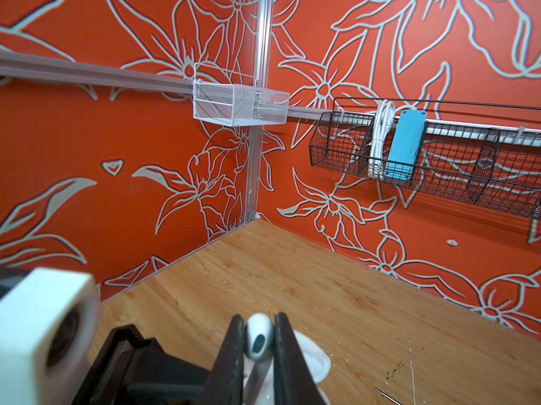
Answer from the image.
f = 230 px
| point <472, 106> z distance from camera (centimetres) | 51.1 |
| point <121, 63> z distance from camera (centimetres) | 42.9 |
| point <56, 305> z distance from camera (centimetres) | 7.3 |
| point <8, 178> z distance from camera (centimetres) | 34.3 |
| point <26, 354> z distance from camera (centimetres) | 6.2 |
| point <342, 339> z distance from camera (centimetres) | 47.1 |
